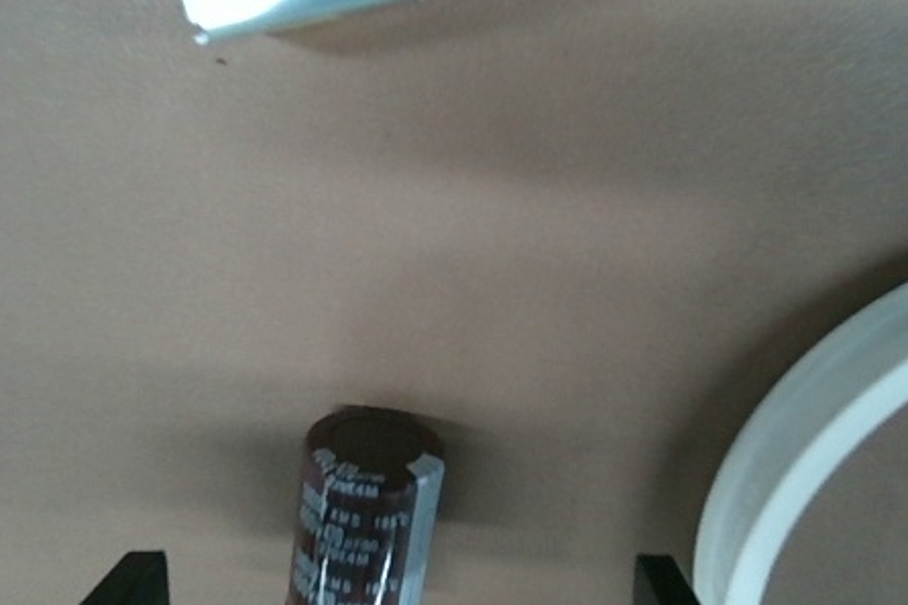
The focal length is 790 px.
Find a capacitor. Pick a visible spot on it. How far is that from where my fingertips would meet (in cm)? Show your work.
Where the fingertips would meet: pixel (400, 598), depth ~ 16.4 cm
Capacitor: pixel (373, 463), depth ~ 15.9 cm
Forward = object depth - fingertip depth = 15.9 - 16.4 = -0.5 cm
Right of the fingertips ~ -0.5 cm
Down from the fingertips ~ -2.9 cm
Distance = sqrt(forward**2 + right**2 + down**2) = sqrt((-0.5)**2 + (-0.5)**2 + (-2.9)**2) = 3.0 cm
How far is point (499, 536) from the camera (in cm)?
19.0
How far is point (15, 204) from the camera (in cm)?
16.5
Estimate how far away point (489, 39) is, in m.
0.150
